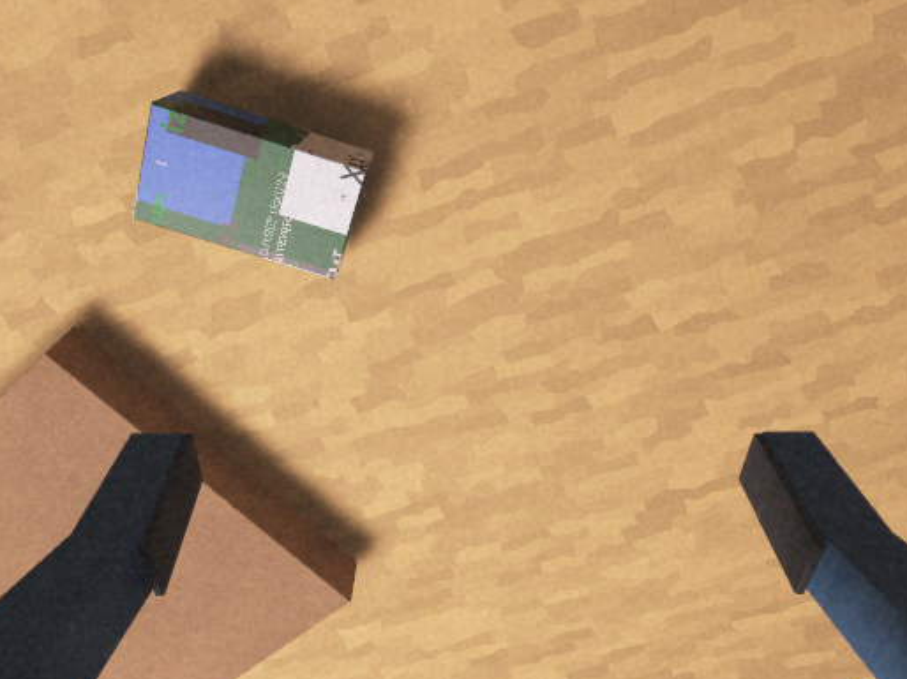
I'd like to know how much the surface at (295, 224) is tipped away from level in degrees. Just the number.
0
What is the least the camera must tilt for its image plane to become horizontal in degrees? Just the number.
28
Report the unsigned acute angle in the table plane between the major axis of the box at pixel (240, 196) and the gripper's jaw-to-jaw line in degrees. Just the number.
18
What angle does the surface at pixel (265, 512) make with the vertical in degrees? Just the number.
0
